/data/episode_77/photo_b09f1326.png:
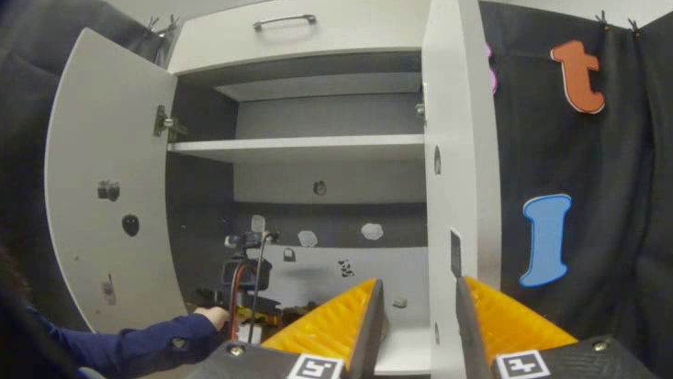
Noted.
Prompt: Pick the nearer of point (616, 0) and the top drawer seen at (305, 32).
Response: the top drawer seen at (305, 32)

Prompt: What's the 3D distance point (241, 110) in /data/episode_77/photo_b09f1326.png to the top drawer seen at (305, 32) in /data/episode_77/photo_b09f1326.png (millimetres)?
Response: 393 mm

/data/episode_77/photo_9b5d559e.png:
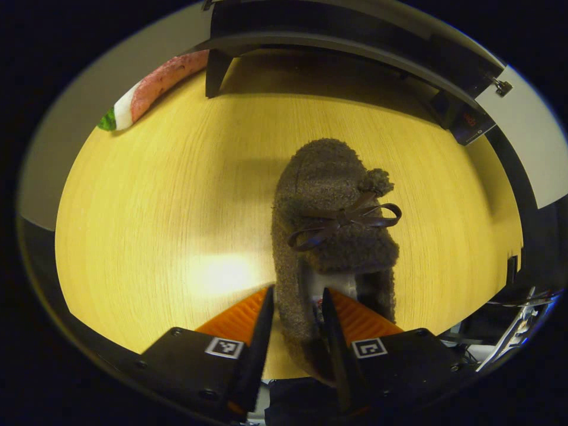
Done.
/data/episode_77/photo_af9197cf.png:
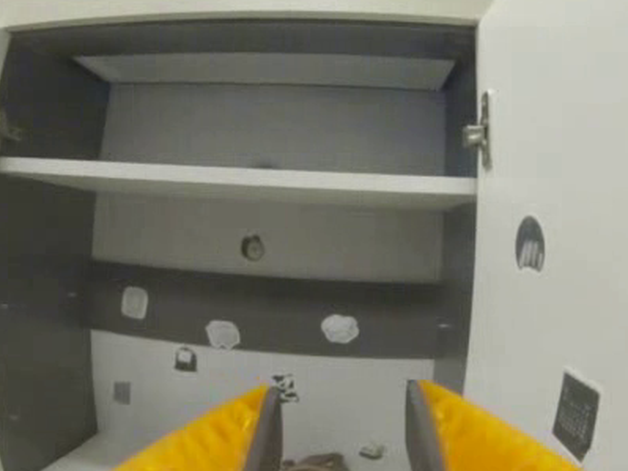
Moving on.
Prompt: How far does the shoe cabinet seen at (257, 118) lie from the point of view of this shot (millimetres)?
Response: 677 mm

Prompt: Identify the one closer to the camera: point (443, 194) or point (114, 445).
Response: point (443, 194)

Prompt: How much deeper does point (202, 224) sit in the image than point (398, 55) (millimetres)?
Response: 217 mm

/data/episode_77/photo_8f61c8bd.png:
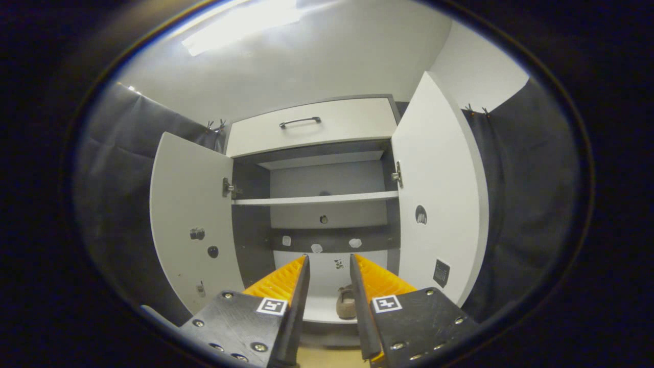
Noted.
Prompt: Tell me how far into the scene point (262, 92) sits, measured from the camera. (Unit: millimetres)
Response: 1083 mm

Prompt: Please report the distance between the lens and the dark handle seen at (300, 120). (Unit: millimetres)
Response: 402 mm

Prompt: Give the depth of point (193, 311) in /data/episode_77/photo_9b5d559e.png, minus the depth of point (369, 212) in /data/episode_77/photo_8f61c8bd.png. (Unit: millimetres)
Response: -504 mm

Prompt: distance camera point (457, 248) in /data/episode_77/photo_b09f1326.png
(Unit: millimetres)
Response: 186 mm

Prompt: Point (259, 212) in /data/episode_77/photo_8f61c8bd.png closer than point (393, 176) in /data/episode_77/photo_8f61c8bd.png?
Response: no

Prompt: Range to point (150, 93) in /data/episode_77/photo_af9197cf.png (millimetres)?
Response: 686 mm

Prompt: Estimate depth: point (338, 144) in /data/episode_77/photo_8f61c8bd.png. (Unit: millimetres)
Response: 402 mm

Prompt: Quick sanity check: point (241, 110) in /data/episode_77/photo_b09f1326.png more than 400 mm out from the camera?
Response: yes

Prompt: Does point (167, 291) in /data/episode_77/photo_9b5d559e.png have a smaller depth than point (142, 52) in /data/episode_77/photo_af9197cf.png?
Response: yes

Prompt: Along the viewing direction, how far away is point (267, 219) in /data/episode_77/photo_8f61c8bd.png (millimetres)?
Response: 664 mm

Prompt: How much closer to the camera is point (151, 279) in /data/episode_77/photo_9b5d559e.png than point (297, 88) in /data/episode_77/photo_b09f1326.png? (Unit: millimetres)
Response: 484 mm

